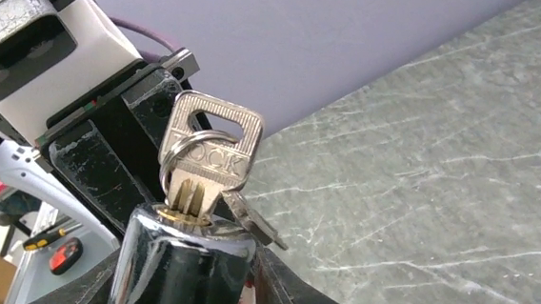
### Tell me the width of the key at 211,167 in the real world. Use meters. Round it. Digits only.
0.03

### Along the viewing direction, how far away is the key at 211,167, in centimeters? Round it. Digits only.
12

